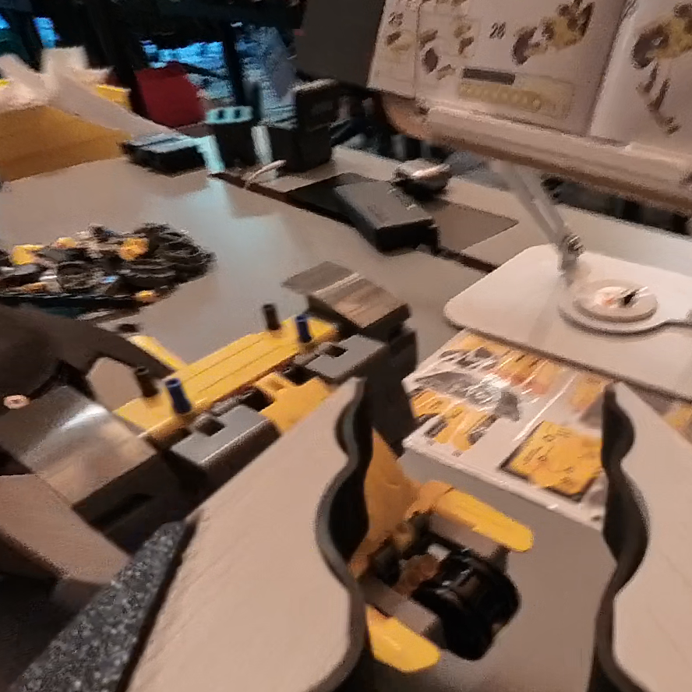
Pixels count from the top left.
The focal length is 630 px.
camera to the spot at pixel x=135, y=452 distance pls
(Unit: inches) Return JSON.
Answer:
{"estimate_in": 7.2}
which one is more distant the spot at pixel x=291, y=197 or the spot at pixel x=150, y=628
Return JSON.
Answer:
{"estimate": "spot at pixel x=291, y=197"}
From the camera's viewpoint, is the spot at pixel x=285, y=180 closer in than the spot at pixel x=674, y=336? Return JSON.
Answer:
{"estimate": false}
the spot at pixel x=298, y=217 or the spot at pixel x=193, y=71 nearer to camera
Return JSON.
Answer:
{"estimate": "spot at pixel x=298, y=217"}
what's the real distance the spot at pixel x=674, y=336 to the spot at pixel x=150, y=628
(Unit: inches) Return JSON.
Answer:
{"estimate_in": 16.7}
